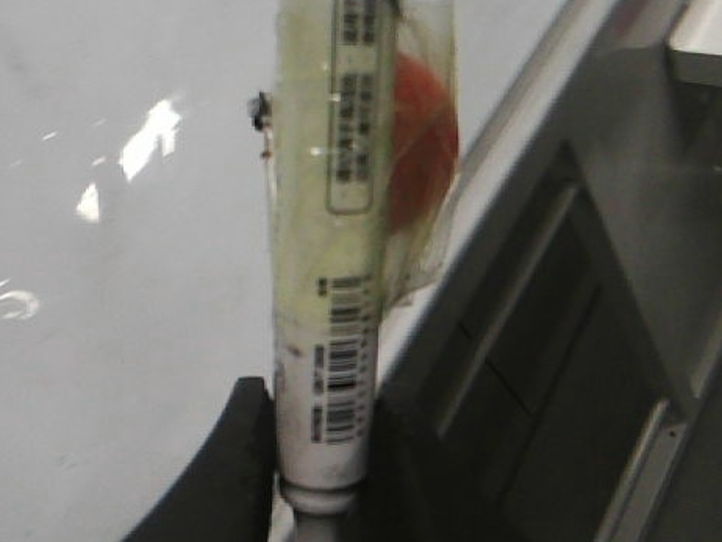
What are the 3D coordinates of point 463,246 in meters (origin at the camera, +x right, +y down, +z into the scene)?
(0.035, -0.009, 0.266)

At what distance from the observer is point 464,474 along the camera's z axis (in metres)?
0.09

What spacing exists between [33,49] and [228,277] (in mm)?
90

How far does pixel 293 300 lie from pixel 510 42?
0.22 m

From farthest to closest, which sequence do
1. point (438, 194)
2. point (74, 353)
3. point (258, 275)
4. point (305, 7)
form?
point (258, 275)
point (74, 353)
point (438, 194)
point (305, 7)

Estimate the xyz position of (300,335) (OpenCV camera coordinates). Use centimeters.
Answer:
(-0.8, 0.8, 10.1)

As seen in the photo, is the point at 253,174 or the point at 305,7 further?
the point at 253,174

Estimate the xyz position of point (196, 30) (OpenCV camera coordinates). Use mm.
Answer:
(-53, -78, 243)

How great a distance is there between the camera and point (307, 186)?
94 millimetres

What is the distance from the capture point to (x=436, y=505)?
8.3 cm

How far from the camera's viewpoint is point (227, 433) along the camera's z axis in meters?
0.10

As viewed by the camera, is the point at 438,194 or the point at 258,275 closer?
the point at 438,194

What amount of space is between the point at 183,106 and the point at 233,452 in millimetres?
172

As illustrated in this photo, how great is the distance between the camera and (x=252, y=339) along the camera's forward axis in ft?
0.80

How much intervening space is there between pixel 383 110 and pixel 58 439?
0.17 m

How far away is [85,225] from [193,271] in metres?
0.04

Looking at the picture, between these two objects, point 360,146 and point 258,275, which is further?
point 258,275

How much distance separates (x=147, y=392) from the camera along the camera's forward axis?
0.757ft

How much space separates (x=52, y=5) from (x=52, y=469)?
137 millimetres

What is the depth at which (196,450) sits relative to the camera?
0.23 m

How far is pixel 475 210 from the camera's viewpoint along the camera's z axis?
0.27 meters

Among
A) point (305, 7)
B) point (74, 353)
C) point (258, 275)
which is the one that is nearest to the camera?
point (305, 7)

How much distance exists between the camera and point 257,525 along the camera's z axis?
0.08m
